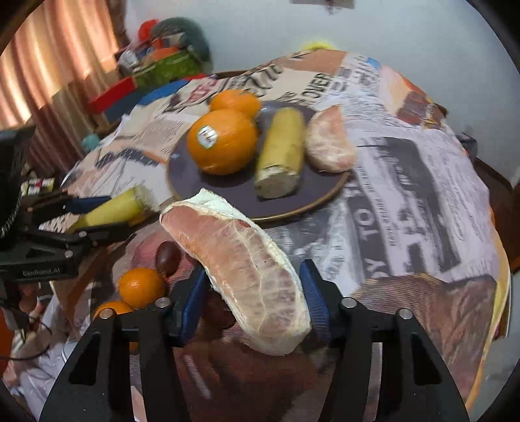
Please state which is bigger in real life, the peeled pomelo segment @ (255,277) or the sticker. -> the peeled pomelo segment
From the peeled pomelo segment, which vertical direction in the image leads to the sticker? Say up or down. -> up
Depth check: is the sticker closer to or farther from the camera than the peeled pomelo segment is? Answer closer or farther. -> farther
